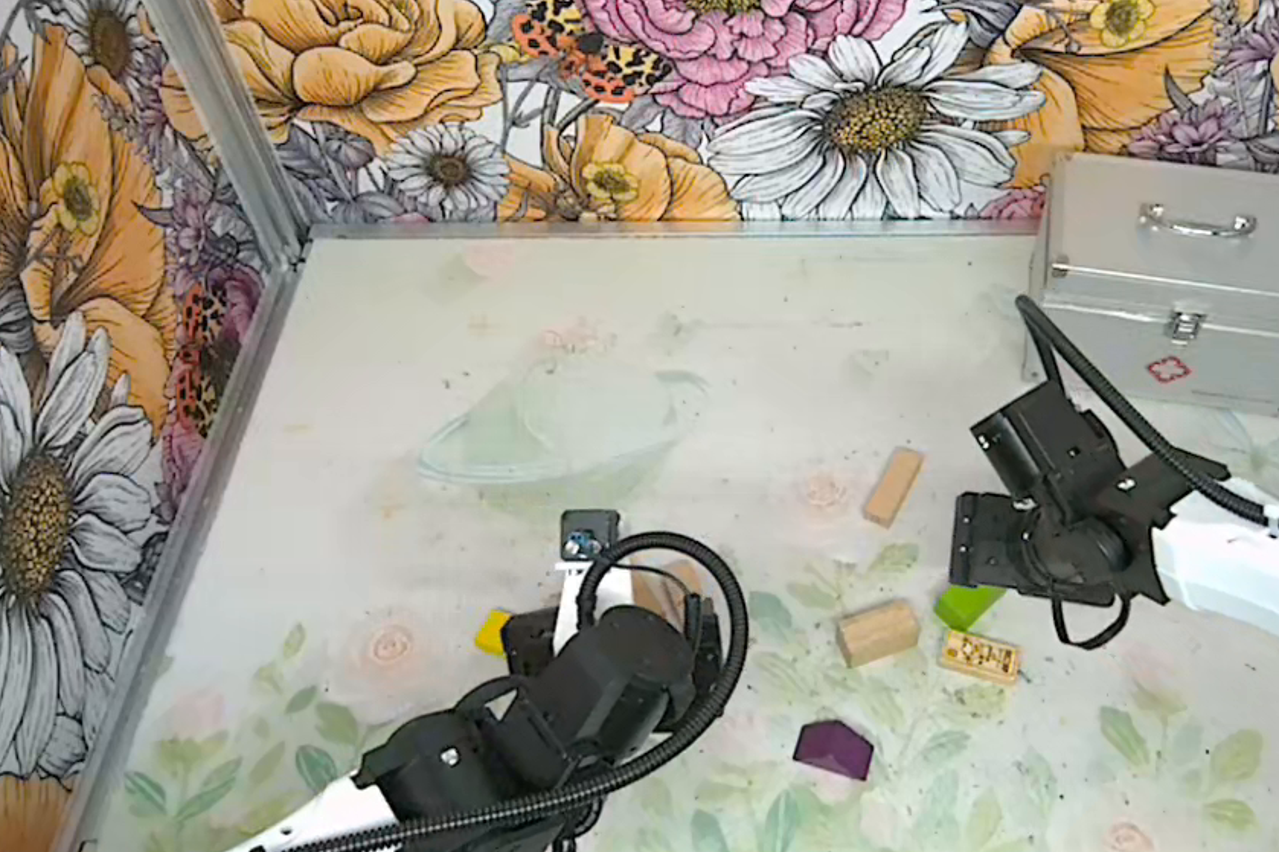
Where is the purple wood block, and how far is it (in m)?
(837, 747), 0.877 m
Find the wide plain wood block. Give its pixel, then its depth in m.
(871, 628), 0.920 m
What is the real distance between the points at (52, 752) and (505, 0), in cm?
71.7
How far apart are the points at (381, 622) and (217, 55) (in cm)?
55.3
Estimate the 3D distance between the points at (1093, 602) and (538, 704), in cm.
40.4
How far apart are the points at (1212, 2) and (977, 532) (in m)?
0.575
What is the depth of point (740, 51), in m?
1.102
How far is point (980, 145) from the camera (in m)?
1.197
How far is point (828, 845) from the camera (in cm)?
84.3
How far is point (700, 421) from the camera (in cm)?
109.4
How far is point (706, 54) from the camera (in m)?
1.112
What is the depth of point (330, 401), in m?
1.102
